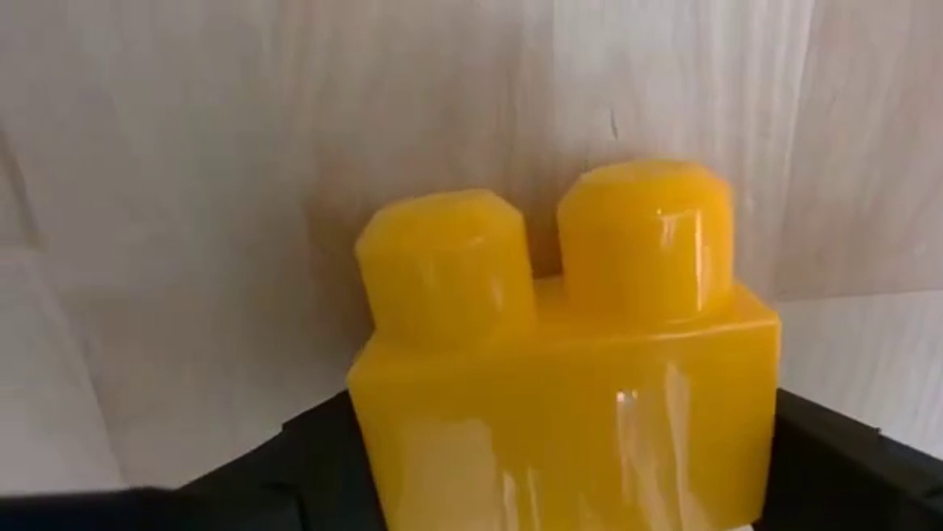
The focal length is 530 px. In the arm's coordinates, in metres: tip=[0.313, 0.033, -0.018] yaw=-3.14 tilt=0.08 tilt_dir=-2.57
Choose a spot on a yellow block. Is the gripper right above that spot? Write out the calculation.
Yellow block: at (565, 373)
Going straight down, the gripper lands at: (569, 383)
Error right in the picture ≈ -0.006 m
Error up in the picture ≈ 0.019 m
Picture right, in the arm's axes = (cos(yaw), sin(yaw)) = (cos(-3.14), sin(-3.14)) = (-1.000, -0.002)
Picture up, in the arm's axes = (-sin(yaw), cos(yaw)) = (0.002, -1.000)
Move = error right × picture right + error up × picture up = -0.006 × (-1.000, -0.002) + 0.019 × (0.002, -1.000) = (0.006, -0.019) m
Target = tip + move = (0.313, 0.033) + (0.006, -0.019) = (0.319, 0.014) m
Length of the move = √(0.006² + (-0.019)²) = 0.01992 m
Lined up (within 0.02 m)? 0.01992 < 0.02, so yes
